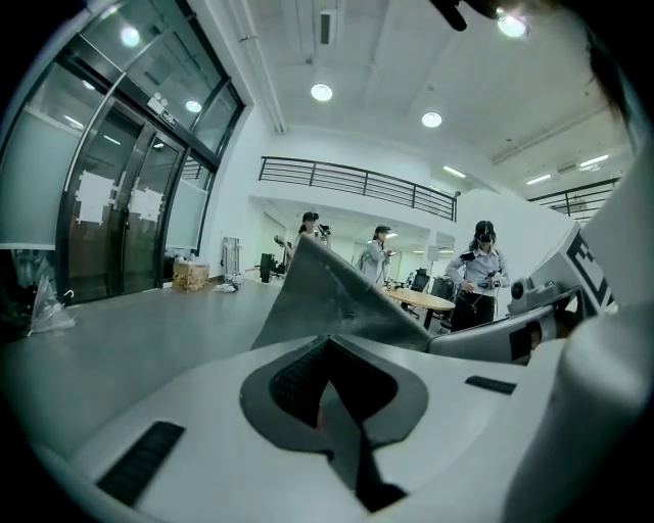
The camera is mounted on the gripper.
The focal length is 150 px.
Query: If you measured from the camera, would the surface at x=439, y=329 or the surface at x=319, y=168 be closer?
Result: The surface at x=439, y=329.
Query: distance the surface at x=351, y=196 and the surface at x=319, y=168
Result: Roughly 130 centimetres.
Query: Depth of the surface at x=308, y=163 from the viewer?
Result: Roughly 408 centimetres.
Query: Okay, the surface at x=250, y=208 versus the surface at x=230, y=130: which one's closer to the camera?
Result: The surface at x=230, y=130.
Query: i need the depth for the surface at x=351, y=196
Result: Roughly 396 centimetres.
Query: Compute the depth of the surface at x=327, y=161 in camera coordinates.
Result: Roughly 418 centimetres.
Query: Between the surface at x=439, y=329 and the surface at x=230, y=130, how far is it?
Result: Roughly 651 centimetres.
